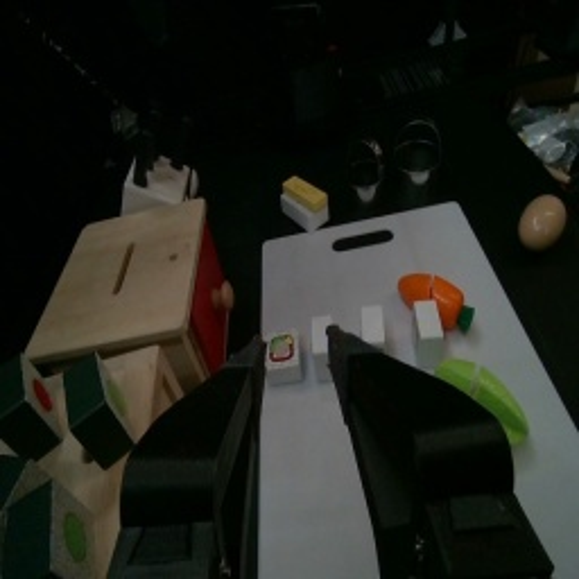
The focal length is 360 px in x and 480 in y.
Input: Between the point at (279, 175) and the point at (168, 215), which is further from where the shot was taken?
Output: point at (279, 175)
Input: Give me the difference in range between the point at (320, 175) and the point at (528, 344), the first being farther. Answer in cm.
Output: 25.0
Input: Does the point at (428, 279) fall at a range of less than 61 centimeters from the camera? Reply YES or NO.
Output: YES.
